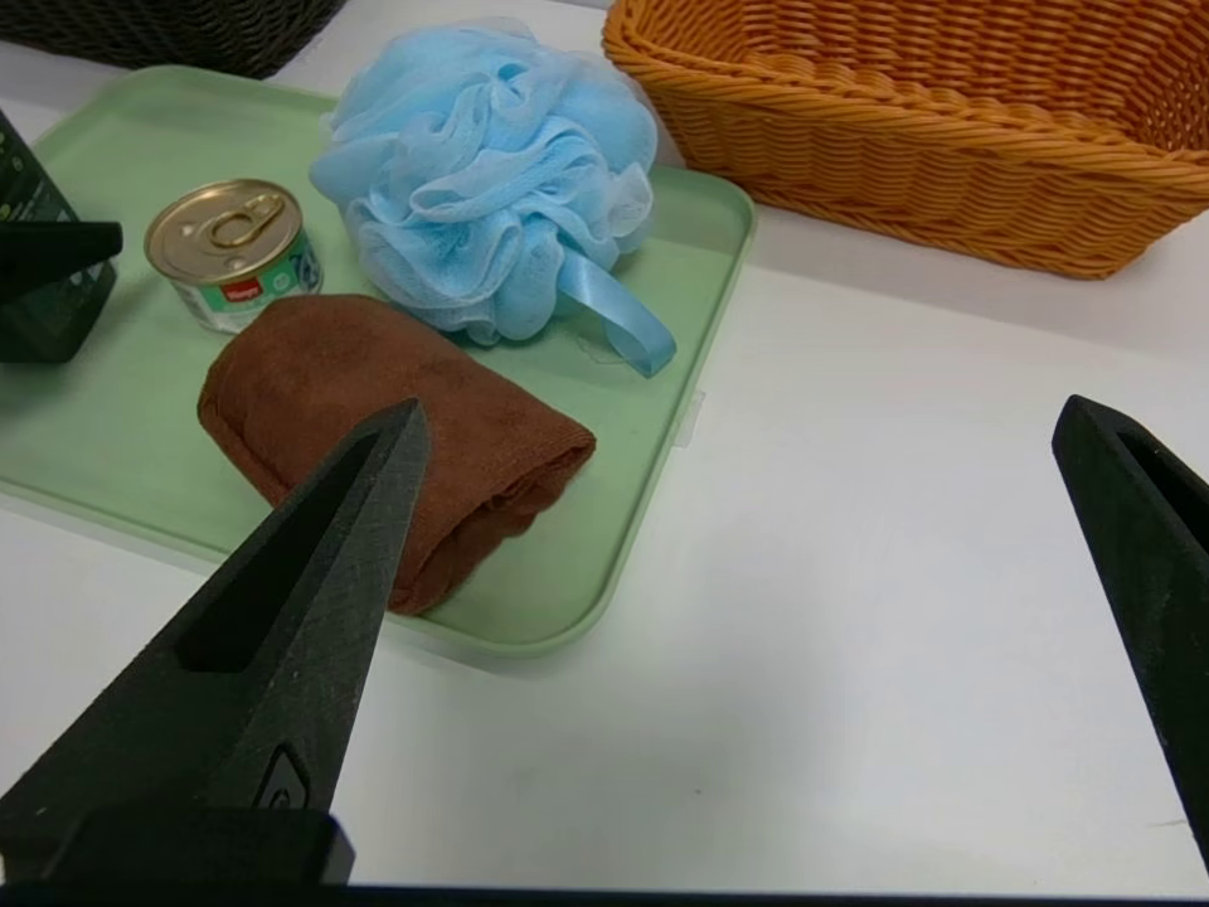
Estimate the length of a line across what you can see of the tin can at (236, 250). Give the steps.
Actual span ≈ 6.0 cm
Edge pixels: (170, 284), (303, 216)
Span in the image = sqrt((303 - 170)^2 + (284 - 216)^2) = 149 px
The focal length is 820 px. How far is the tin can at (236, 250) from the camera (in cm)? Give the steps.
Depth = focal length * actual span / span in the image = 820 * 6.0 / 149 = 33.0 cm
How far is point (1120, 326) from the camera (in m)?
0.376
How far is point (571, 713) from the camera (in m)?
0.273
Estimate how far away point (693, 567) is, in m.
0.305
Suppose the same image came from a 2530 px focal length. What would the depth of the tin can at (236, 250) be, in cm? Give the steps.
Depth = focal length * actual span / span in the image = 2530 * 6.0 / 149 = 101.9 cm
